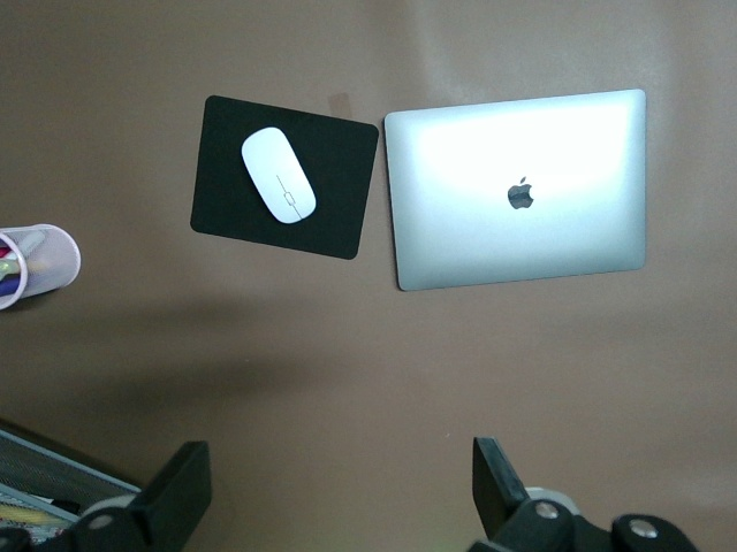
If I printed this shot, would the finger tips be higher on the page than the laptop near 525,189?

no

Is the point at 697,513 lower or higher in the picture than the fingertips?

lower

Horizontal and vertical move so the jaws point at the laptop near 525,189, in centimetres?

right by 19.2 cm, up by 13.9 cm

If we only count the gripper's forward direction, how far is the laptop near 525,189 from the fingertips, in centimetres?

roughly 37.8 cm

